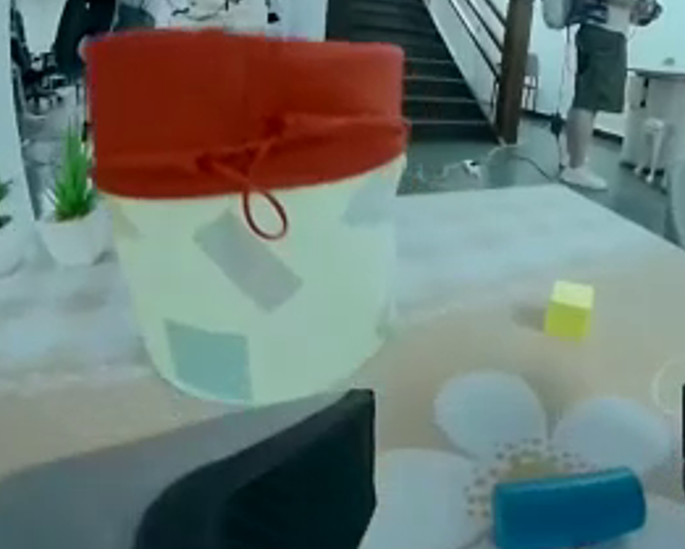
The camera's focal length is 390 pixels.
[request] checking depth order, point (439,327) or point (547,90) nearer the camera?
[reply] point (439,327)
[request] the depth at point (216,109)? Answer in centimeters.
[reply] 15.7
[request] how far away is point (615,442) from the camera in this shot
Answer in centimeters.
[reply] 17.7
[request] Determine whether point (610,59) is positioned farther from the camera than point (478,510).
[reply] yes
[request] Could you estimate how far point (457,158) is from the camera? Answer in centimeters.
[reply] 242.7
[request] Quick check: how far is point (216,109) from point (547,90)? Answer in centimeters.
[reply] 446.4
